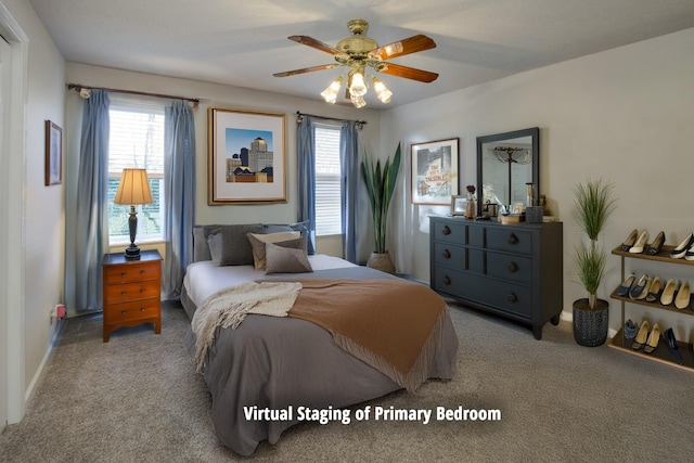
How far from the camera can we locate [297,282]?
2.79m

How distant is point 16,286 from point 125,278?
1.18 m

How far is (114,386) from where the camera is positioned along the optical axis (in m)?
2.54

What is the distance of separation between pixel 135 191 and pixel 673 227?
451 centimetres

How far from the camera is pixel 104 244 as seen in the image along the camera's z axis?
3809 millimetres

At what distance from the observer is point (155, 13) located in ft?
8.64

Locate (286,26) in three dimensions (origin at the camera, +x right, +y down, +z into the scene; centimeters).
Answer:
(-44, -151, 282)

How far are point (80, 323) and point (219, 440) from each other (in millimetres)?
2522

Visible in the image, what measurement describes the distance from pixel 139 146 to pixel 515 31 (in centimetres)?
369

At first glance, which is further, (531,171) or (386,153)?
(386,153)

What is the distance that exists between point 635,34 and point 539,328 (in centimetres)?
243

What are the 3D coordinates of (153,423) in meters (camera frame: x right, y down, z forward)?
(-1.08, 1.07, 2.14)

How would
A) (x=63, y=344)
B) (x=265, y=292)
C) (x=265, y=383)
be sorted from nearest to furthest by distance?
(x=265, y=383), (x=265, y=292), (x=63, y=344)

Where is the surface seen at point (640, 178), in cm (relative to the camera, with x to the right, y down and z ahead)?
(239, -43, 312)

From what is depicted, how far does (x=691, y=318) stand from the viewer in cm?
295

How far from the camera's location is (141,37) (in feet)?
9.97

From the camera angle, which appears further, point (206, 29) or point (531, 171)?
point (531, 171)

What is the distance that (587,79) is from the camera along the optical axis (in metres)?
3.40

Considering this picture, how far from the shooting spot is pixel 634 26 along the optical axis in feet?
9.14

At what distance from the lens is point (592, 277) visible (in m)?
3.16

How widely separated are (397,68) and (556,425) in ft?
7.76

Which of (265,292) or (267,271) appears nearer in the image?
(265,292)

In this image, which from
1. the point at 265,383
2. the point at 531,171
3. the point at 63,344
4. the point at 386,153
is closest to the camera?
the point at 265,383
